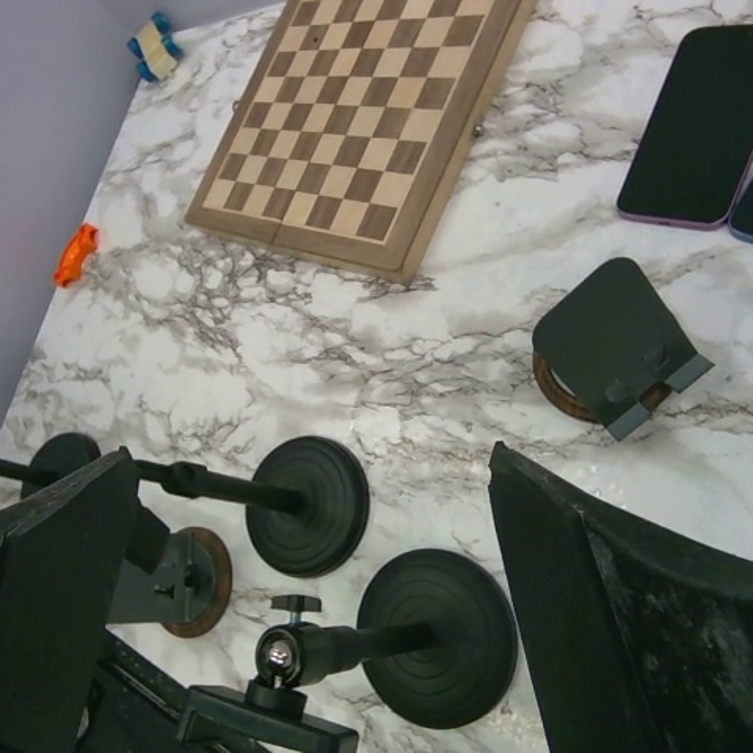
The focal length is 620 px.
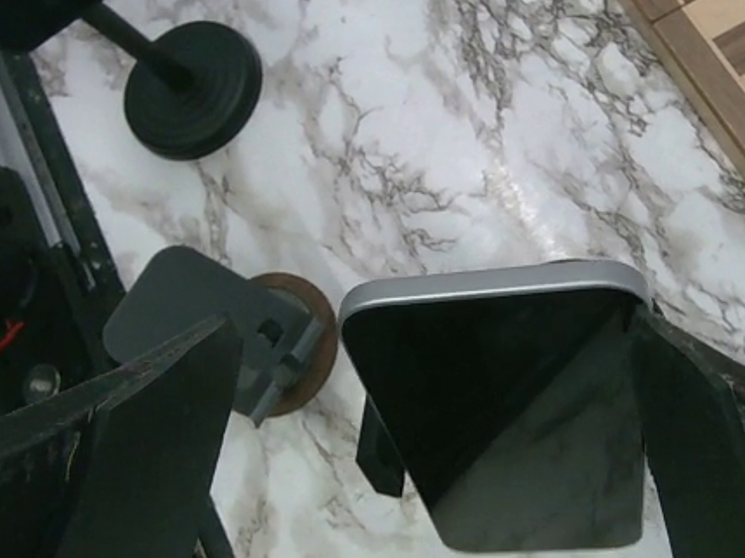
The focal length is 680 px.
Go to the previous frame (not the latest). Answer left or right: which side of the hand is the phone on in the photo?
Right
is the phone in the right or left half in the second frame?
Right
